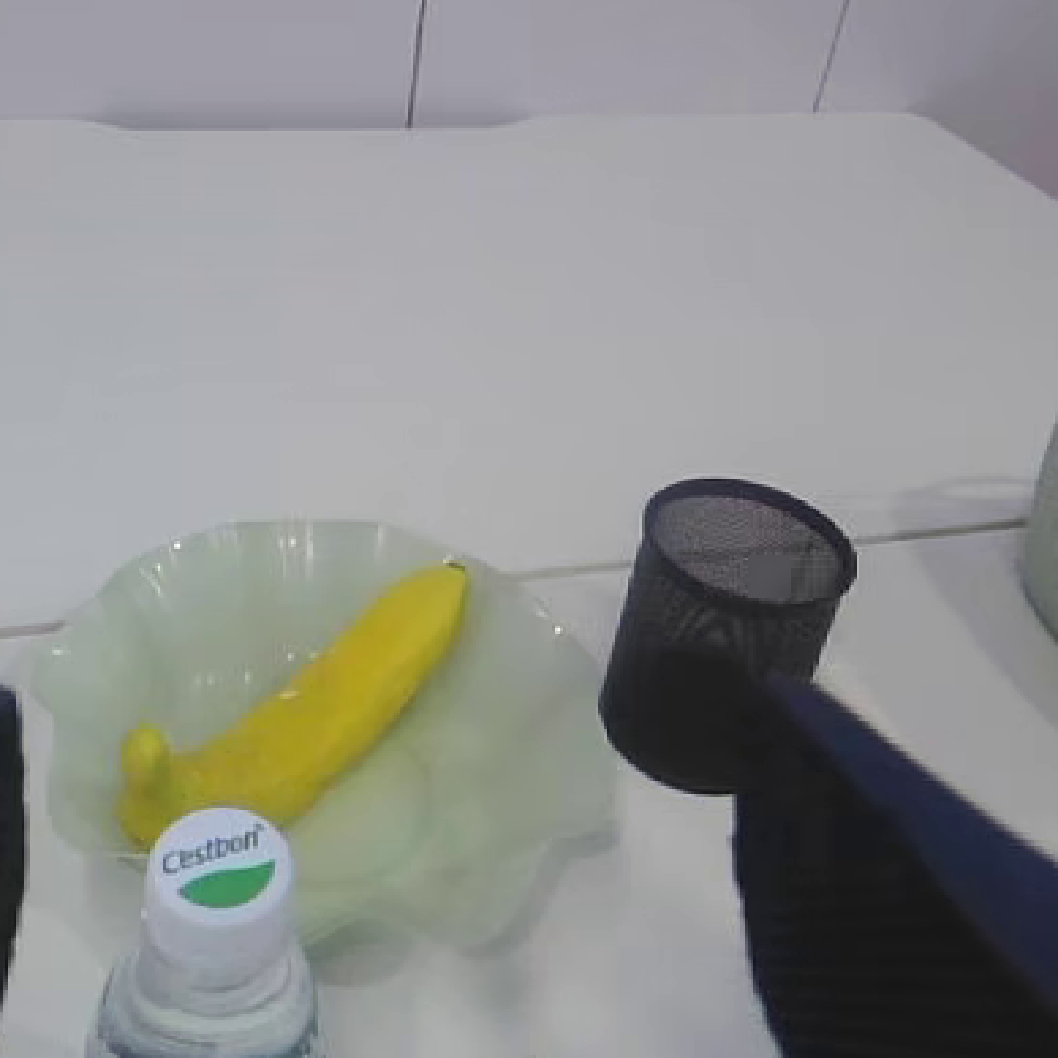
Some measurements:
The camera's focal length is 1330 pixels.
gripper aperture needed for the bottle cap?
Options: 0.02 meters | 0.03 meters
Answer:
0.03 meters
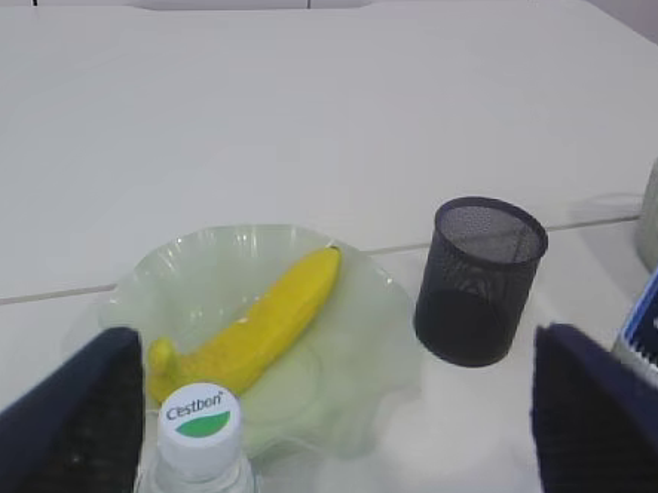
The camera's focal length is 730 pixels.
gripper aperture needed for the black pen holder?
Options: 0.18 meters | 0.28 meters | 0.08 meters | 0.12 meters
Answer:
0.08 meters
